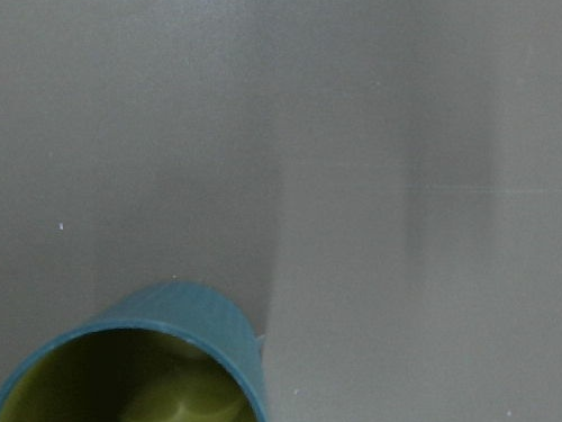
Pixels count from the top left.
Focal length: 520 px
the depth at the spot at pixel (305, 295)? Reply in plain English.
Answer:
The spot at pixel (305, 295) is at a depth of 243 millimeters.
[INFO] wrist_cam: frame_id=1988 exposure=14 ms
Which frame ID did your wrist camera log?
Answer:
1988
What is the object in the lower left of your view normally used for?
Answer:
It is normally used for holding drinks.
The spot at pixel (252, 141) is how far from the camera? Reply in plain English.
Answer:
From the viewpoint of this photo, the spot at pixel (252, 141) is 240 millimeters away.
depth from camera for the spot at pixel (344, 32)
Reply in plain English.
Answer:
In camera coordinates, the spot at pixel (344, 32) has a depth of 242 millimeters.
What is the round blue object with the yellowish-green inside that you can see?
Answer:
It looks like a cup.
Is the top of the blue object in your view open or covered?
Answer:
Open
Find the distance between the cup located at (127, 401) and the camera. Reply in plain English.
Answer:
From the lens, the cup located at (127, 401) is about 238 millimeters away.
